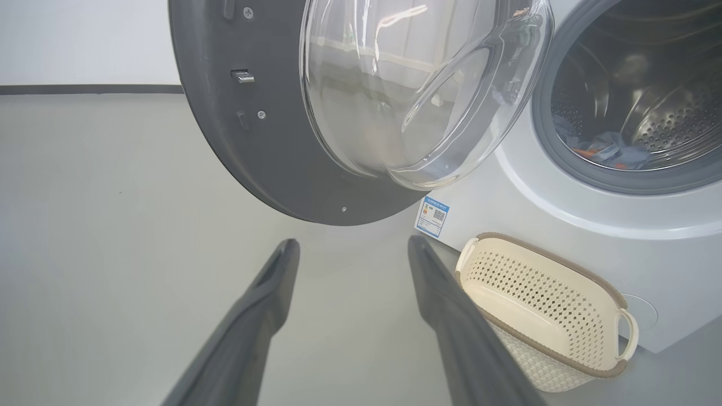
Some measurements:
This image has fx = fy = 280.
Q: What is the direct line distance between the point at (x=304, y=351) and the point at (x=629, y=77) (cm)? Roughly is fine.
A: 89
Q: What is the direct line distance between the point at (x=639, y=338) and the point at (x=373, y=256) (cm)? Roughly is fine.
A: 55
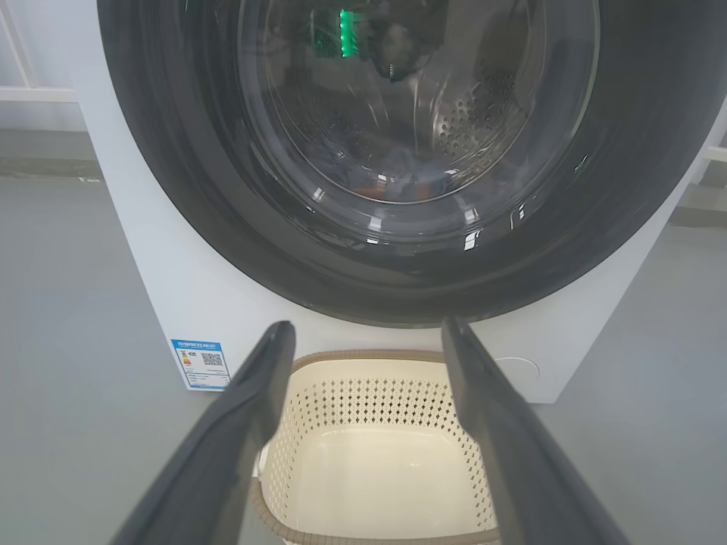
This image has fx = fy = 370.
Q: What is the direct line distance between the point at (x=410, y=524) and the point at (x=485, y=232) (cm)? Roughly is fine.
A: 35
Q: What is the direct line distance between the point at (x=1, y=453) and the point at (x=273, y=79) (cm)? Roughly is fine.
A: 59
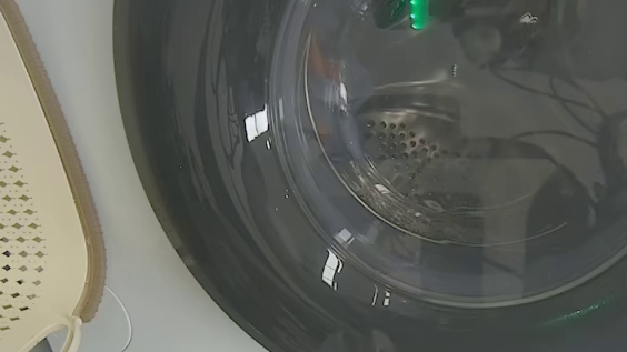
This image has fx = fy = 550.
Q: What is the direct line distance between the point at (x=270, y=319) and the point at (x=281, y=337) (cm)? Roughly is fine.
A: 2
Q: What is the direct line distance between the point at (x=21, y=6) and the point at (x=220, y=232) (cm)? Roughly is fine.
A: 20
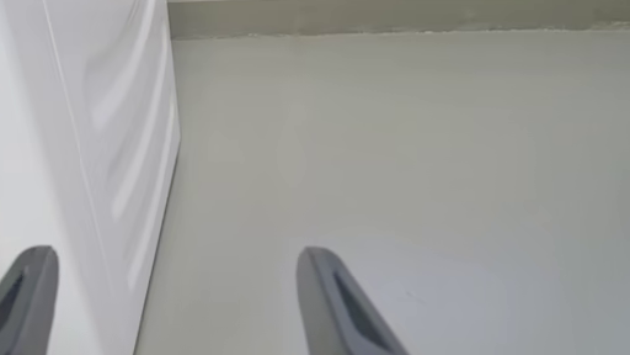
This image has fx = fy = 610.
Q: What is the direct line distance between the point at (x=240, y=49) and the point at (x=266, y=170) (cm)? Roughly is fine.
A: 32
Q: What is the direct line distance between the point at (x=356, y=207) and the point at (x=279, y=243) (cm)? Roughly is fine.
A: 10
